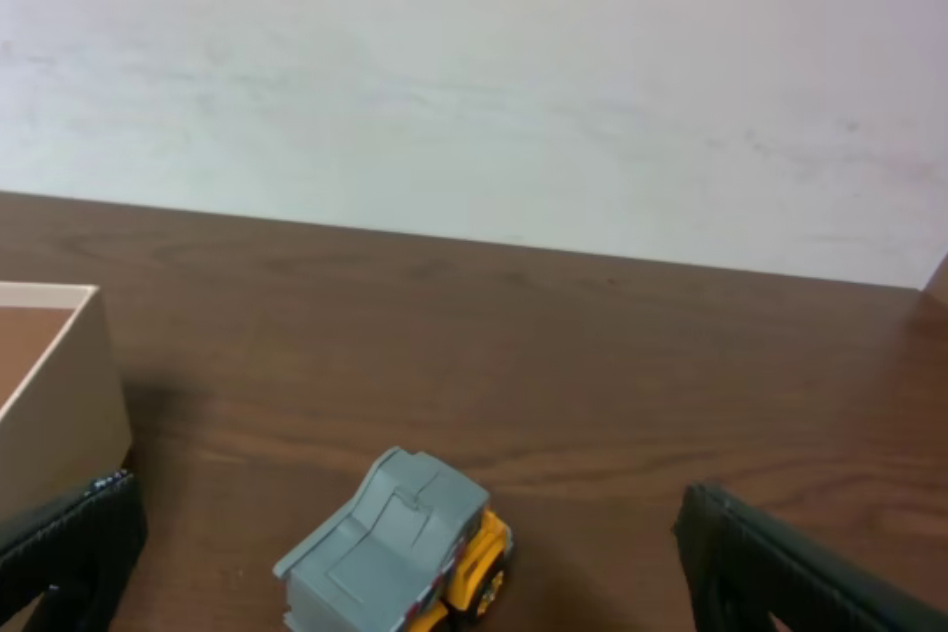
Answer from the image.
Question: my fingertips and the container at (x=43, y=404), less than 10 cm apart?
Answer: Nope.

